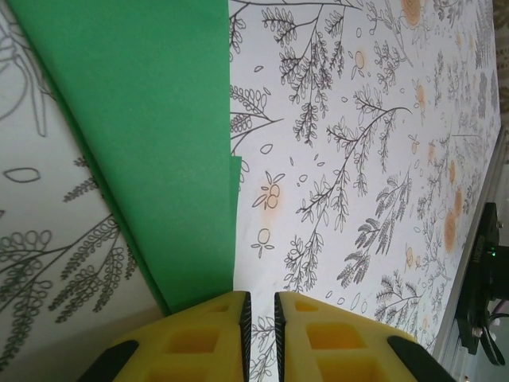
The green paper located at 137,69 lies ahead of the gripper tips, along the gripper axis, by 0.006 meters.
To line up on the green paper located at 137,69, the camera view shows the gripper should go up.
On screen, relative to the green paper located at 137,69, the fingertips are lower.
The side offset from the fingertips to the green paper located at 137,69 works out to 0.029 meters to the left.
